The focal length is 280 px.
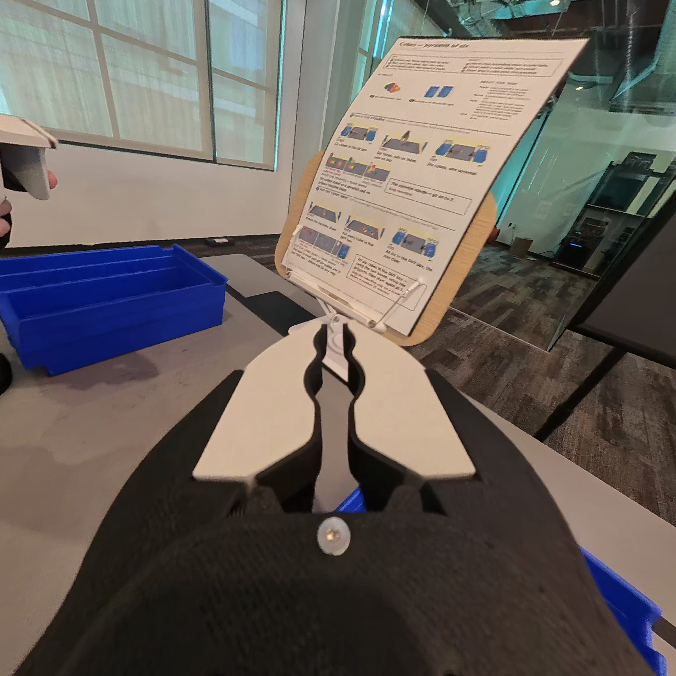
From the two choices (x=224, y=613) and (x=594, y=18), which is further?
(x=594, y=18)

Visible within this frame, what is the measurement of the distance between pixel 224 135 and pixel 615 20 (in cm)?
451.2

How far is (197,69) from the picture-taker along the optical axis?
2.355 meters

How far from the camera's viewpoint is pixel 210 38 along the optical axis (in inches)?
91.19

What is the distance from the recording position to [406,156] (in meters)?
0.414

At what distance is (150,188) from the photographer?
2.463 meters

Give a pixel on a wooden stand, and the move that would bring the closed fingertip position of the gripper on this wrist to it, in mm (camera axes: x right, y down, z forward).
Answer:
(448,299), offset (149, -46, 235)

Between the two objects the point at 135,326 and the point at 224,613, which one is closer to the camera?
the point at 224,613

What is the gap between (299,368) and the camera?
0.096 metres

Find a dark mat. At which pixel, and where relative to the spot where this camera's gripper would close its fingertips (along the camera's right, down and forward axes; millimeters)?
[281,311], offset (-133, -58, 532)

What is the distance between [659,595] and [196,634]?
1.732 feet

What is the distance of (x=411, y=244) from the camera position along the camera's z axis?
1.325 ft

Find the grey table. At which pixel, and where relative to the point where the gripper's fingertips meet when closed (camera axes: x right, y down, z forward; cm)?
(91, 439), offset (-29.4, 12.8, 19.5)

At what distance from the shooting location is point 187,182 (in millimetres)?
2650

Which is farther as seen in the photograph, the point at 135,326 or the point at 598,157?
the point at 598,157

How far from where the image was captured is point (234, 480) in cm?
6.3

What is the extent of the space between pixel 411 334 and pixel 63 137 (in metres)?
2.954

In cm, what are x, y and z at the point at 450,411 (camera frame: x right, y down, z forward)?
(3.2, 2.1, 8.0)

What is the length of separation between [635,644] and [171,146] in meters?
3.393

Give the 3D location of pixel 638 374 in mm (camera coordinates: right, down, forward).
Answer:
(2492, 302, 2352)
